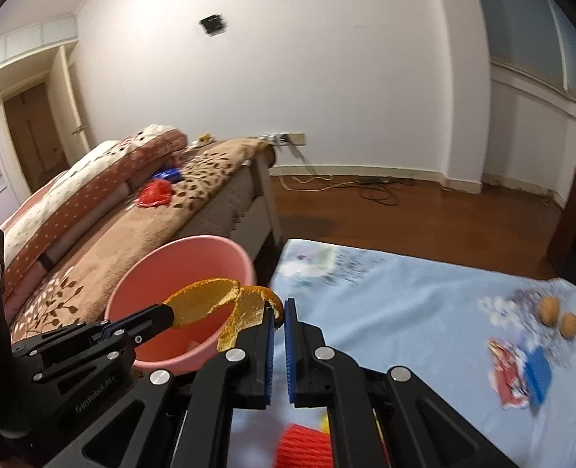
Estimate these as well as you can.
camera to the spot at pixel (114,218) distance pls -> 51.8cm
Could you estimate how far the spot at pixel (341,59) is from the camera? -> 121.0cm
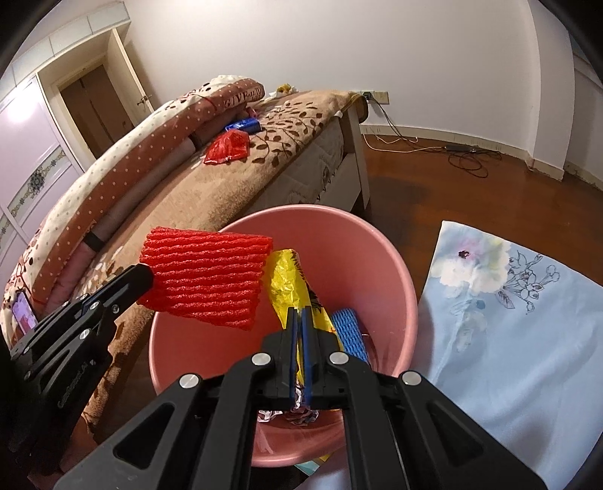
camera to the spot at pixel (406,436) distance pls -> 4.8cm
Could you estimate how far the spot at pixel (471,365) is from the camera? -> 11.8cm
